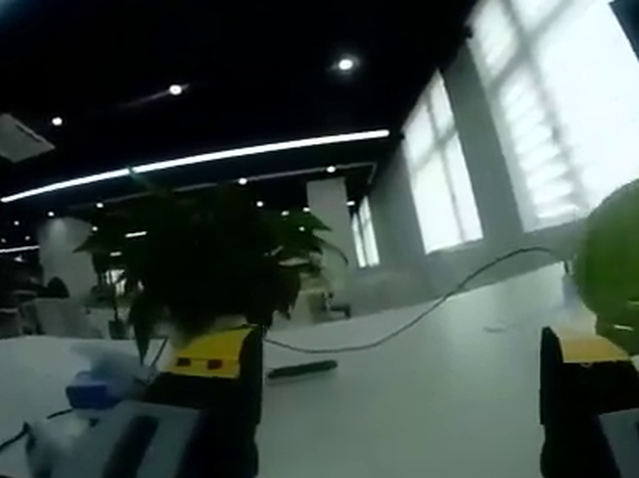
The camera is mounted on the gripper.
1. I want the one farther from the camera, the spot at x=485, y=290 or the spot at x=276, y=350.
spot at x=485, y=290
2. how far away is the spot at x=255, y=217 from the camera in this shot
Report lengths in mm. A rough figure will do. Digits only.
468
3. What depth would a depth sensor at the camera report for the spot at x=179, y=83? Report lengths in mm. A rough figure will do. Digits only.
2934
